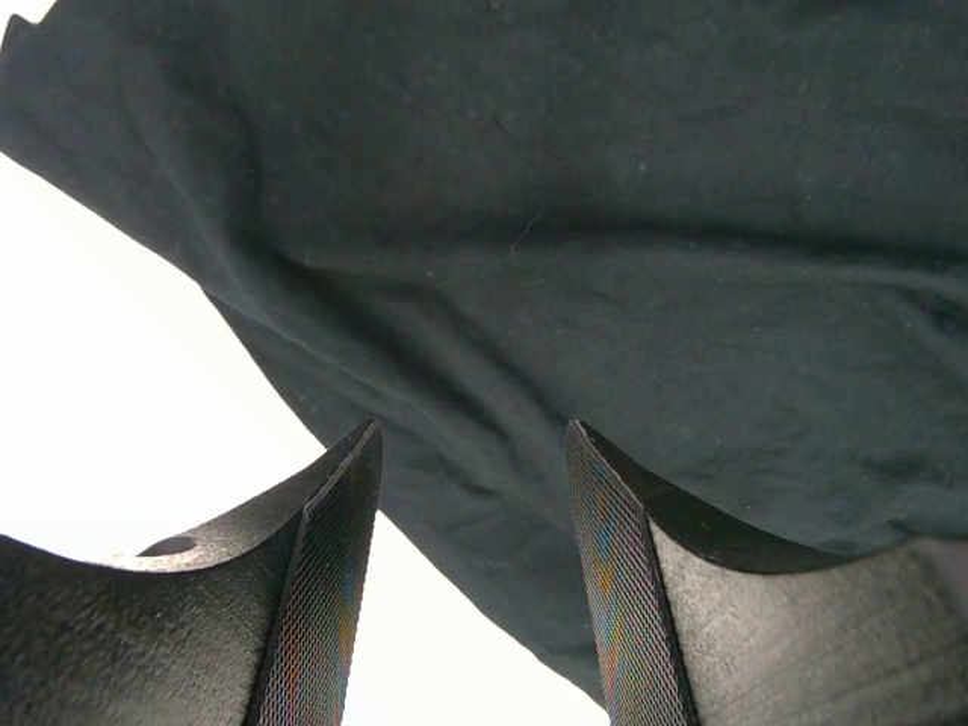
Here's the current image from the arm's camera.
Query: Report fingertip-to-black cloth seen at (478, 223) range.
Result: From the fingertips, the distance to the black cloth comes to 8.8 cm.
